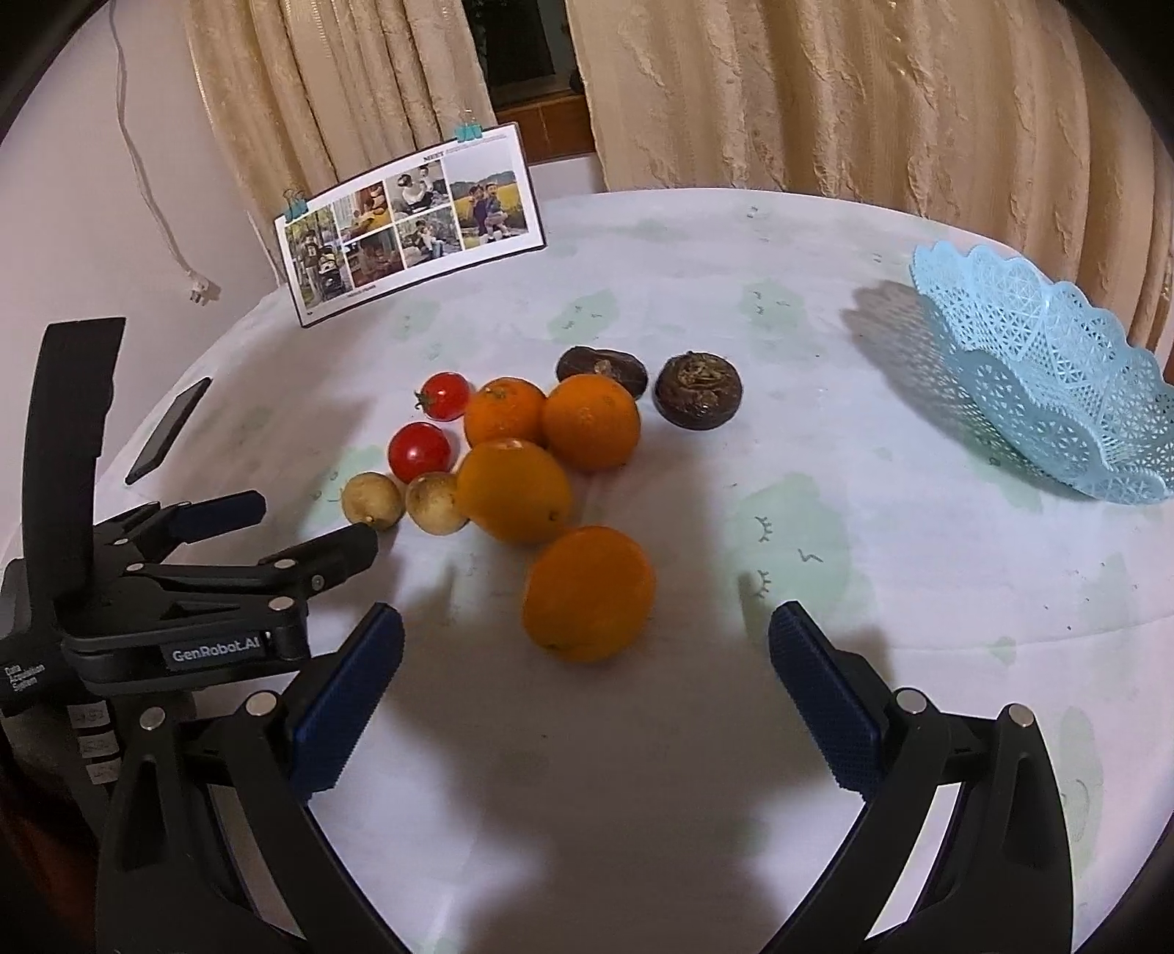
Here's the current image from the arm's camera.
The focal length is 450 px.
How far does the camera sit from the orange at (x=511, y=488)? I need it in cm.
14.8 cm.

How wide is the orange at (x=511, y=488), so I know how far to open the claw? I need it in cm.
4.0 cm.

How far would I have to move to get from the orange at (x=511, y=488) to the clipped photo card at (x=442, y=210) in a straight line? I need it in cm.
37.9 cm.

